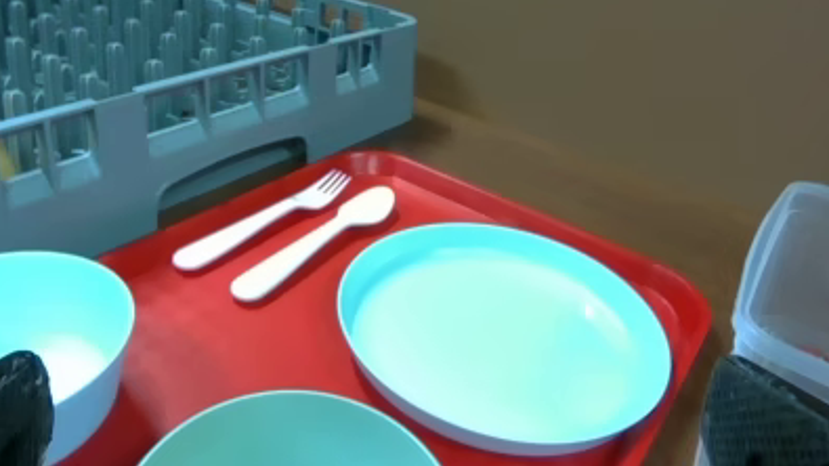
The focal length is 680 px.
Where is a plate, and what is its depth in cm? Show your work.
Position in the image: (506, 341)
Endpoints: (340, 286), (665, 394)
Span in pixels = sqrt((665 - 340)^2 + (394 - 286)^2) = 342 px
Physical span: about 18.0 cm
Distance from the camera = focal length * physical span / span in pixels = 680 * 18.0 / 342 = 35.8 cm
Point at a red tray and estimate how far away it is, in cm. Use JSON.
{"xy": [219, 349], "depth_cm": 36.4}
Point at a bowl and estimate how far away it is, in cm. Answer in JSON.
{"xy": [40, 303], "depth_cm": 34.4}
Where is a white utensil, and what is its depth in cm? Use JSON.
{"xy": [368, 208], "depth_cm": 49.6}
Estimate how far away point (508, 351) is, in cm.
37.9
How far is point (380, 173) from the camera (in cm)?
56.4
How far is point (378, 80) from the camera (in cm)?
62.7
